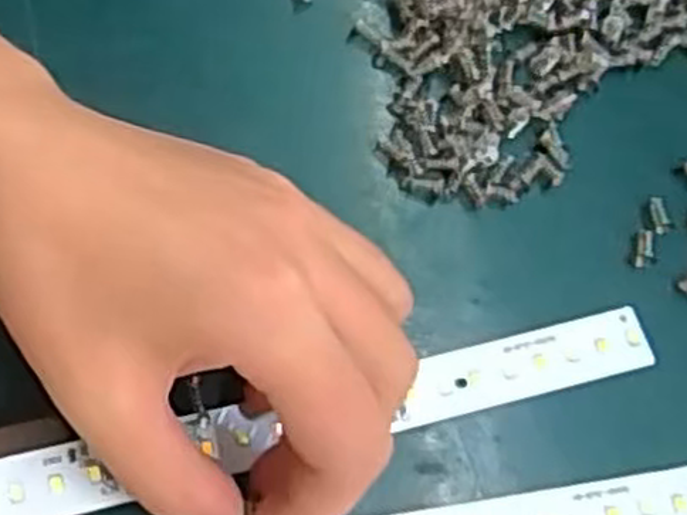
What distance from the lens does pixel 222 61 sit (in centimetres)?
31.7

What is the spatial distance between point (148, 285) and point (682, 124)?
8.06 inches

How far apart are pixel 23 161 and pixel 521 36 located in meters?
0.183

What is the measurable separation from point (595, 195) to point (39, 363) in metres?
0.185

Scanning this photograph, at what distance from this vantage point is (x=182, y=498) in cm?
23.8

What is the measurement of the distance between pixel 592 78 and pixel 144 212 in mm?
180

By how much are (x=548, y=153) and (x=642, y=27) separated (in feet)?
0.199

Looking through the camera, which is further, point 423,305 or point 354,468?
point 423,305

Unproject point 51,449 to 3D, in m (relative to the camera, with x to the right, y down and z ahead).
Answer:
(-0.073, 0.048, 0.245)

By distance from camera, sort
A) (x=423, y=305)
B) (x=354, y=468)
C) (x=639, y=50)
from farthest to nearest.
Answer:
(x=639, y=50) → (x=423, y=305) → (x=354, y=468)

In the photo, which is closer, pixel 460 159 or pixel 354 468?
pixel 354 468

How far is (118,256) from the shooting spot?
8.17 inches

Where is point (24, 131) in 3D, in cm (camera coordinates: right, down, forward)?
(-7.2, -2.8, 21.7)

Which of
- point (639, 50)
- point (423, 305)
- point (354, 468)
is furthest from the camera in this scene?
point (639, 50)

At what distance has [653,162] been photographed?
1.094 ft

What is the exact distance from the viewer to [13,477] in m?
0.239

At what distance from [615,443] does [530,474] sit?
27 millimetres

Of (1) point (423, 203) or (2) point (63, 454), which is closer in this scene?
(2) point (63, 454)

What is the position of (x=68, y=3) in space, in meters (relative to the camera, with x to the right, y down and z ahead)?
(-0.088, -0.082, 0.308)

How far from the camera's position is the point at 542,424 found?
0.973ft

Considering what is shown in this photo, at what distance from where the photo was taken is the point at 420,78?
322 millimetres

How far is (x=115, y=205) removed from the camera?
0.211 metres

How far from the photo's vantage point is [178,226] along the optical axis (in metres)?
0.211
